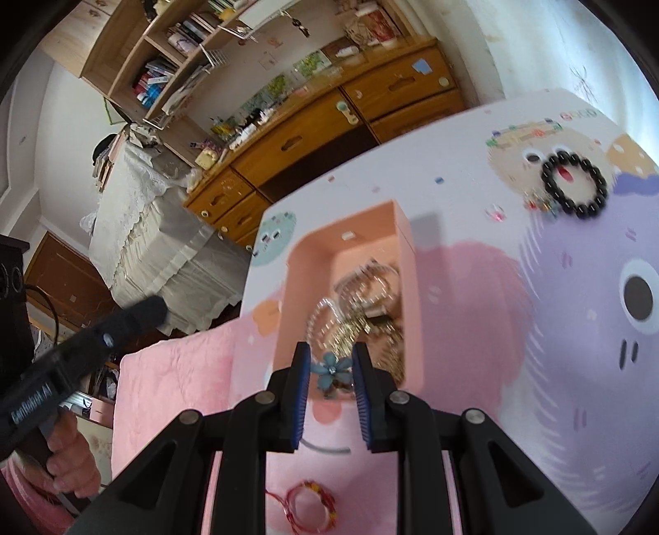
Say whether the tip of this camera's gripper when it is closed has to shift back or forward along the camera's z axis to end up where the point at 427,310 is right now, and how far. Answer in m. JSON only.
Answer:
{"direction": "forward", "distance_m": 0.077}

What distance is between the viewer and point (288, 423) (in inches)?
2.82

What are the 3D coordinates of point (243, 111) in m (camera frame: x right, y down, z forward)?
(-0.464, -0.922, 1.064)

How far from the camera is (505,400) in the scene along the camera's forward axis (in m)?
0.134

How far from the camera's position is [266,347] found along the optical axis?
0.307 m

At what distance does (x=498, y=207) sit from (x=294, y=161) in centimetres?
77.2

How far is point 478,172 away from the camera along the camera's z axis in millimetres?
234

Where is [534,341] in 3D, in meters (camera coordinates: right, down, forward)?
(0.152, 0.043, 0.138)

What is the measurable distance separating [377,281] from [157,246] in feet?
4.099

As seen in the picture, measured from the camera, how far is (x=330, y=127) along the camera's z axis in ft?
2.293

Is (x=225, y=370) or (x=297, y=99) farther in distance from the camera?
(x=297, y=99)

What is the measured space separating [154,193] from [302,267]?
1.149m

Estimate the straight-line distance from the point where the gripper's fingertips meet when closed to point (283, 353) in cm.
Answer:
11.5

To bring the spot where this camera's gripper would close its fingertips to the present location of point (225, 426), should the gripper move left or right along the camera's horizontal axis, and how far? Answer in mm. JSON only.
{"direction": "left", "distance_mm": 36}

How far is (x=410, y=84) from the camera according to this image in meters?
0.544

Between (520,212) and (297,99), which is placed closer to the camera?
(520,212)

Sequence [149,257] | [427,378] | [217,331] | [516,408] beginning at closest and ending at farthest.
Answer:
[516,408]
[427,378]
[217,331]
[149,257]

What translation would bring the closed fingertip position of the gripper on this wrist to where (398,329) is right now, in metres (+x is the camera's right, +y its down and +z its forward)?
(0.054, 0.001, 0.070)

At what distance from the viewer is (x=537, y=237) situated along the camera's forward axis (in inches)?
6.52

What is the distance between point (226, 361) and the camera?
555 mm

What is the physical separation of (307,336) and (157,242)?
1173mm

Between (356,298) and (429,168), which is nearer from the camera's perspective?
(356,298)

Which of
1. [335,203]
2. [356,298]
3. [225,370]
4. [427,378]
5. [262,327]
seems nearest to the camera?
[427,378]

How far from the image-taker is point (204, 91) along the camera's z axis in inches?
35.92

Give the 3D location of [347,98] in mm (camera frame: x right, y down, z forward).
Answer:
(51, -558, 610)

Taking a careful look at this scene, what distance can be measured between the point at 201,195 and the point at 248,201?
0.709 ft

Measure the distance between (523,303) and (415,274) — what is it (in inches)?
4.01
